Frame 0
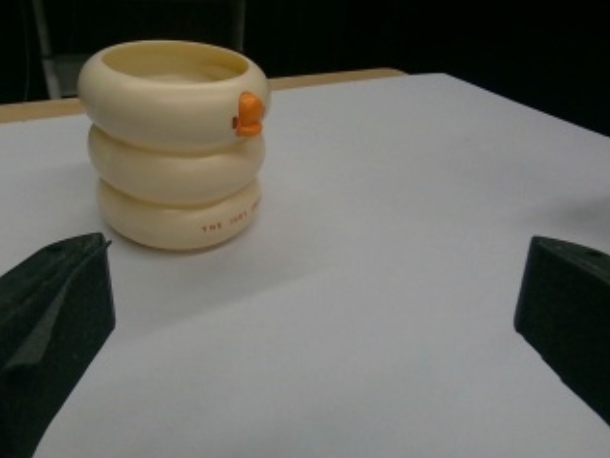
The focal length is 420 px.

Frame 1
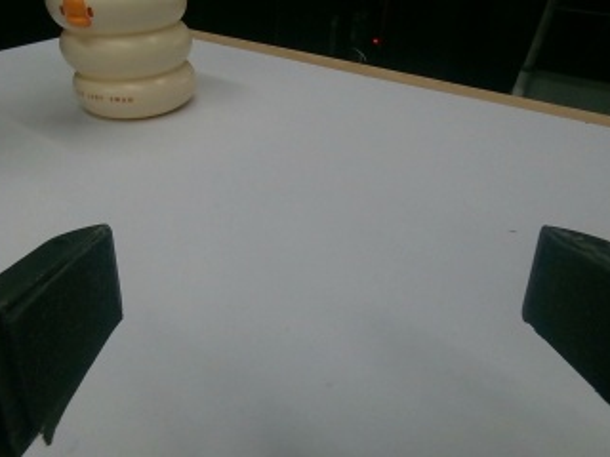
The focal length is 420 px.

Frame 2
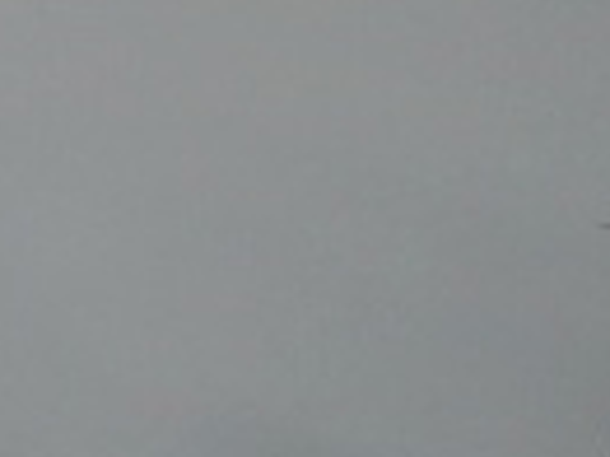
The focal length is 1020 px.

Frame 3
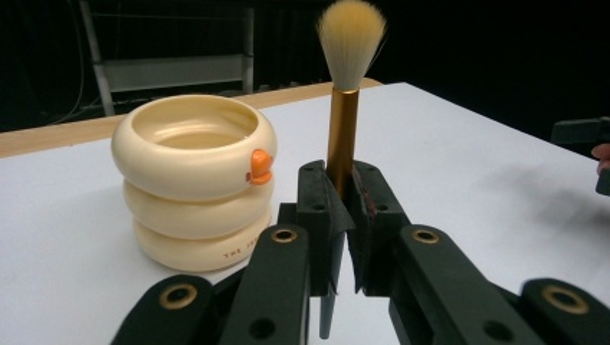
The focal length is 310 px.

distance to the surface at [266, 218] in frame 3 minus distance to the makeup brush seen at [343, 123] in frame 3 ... 14.7 cm.
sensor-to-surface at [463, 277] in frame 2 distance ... 22.3 cm.
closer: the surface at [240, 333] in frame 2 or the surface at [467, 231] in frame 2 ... The surface at [240, 333] in frame 2.
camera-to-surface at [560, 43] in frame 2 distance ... 31.5 cm.
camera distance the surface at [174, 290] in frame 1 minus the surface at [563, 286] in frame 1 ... 10.5 cm.
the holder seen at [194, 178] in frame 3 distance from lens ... 17.4 cm.
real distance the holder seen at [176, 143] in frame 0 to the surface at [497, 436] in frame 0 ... 19.7 cm.
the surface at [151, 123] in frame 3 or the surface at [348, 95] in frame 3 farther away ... The surface at [151, 123] in frame 3.
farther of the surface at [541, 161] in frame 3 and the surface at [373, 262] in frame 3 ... The surface at [541, 161] in frame 3.
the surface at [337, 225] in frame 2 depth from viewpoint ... 23.0 cm.
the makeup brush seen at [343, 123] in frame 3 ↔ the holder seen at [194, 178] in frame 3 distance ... 11.1 cm.
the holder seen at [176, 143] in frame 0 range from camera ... 20.1 cm.
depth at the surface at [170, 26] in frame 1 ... 31.7 cm.
